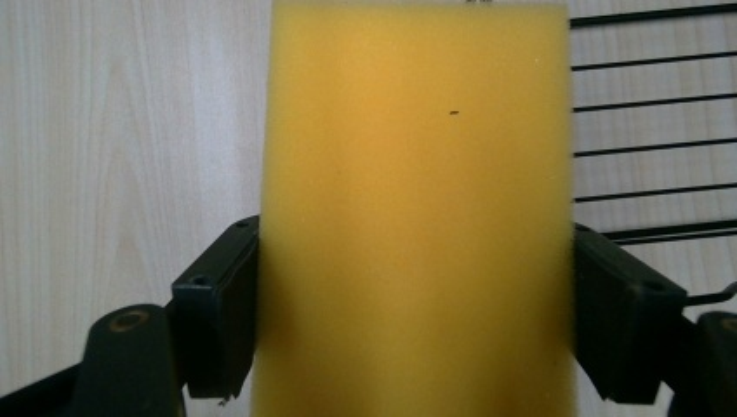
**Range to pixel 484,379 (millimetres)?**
76 mm.

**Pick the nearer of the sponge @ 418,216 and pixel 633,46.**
The sponge @ 418,216.

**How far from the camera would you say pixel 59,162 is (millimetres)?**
180 mm.

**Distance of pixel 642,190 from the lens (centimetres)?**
17.9 cm.

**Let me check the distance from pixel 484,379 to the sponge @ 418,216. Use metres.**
0.036 m.

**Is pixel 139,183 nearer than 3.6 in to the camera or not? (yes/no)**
No.

